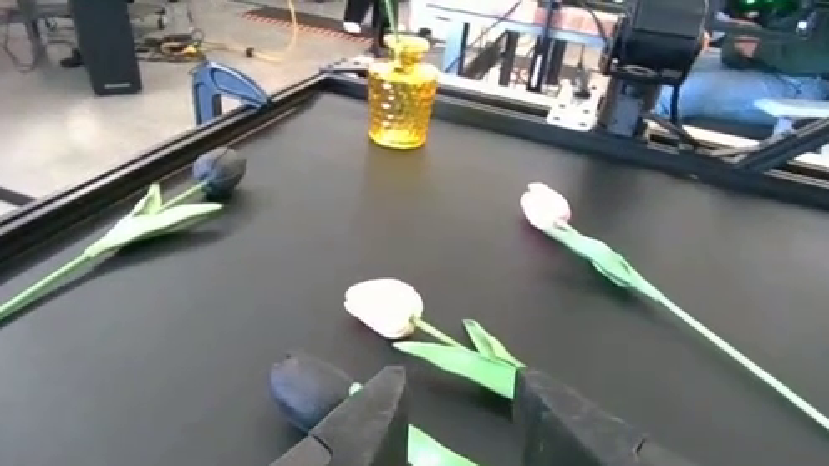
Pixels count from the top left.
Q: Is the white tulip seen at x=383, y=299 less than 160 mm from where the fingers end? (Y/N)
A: N
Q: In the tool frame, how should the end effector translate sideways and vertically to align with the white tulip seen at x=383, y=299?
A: 32 mm left / 55 mm down
